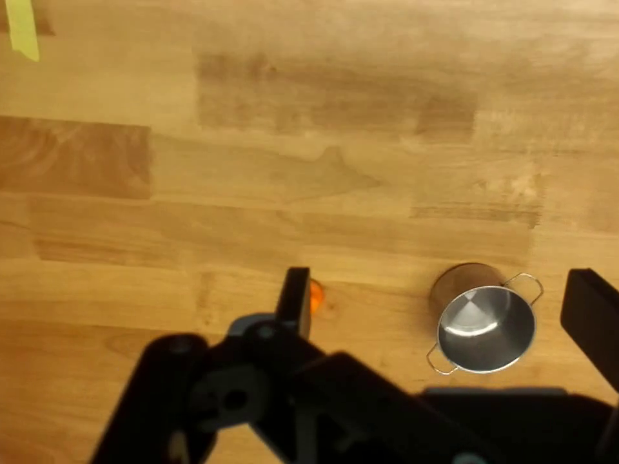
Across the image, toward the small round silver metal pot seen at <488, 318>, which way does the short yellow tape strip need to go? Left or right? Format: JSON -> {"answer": "right"}
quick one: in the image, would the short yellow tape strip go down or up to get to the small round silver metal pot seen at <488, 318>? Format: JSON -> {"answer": "down"}
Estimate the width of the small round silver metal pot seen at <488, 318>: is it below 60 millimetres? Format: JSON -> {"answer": false}
